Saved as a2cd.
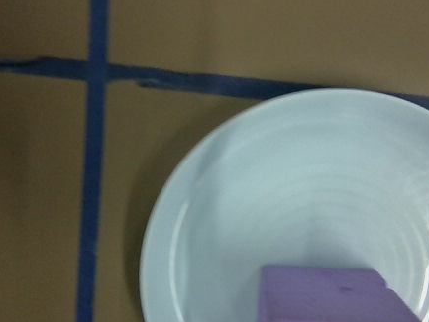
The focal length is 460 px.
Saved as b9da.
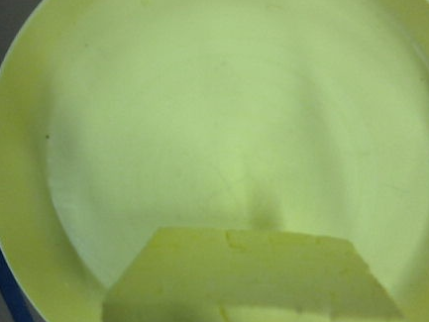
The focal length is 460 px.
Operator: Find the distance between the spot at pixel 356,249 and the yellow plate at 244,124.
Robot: Around 70 mm.
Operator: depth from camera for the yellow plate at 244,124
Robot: The camera is 182 mm from the yellow plate at 244,124.
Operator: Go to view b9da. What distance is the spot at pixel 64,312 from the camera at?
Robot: 199 mm.
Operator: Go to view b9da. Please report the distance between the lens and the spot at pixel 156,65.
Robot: The spot at pixel 156,65 sits about 180 mm away.
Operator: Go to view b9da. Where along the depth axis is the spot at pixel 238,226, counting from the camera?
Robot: I'd say 193 mm.
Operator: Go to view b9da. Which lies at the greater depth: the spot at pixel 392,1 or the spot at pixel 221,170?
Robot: The spot at pixel 221,170 is farther.
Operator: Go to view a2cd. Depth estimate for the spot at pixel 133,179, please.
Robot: 244 mm from the camera.
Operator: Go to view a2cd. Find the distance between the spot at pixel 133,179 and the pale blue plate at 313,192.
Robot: Straight line: 96 mm.
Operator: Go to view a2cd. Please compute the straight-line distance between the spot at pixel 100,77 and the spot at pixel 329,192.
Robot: Straight line: 134 mm.
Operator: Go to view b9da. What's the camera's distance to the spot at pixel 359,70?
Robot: That's 171 mm.
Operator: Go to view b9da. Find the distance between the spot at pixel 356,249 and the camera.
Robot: About 189 mm from the camera.
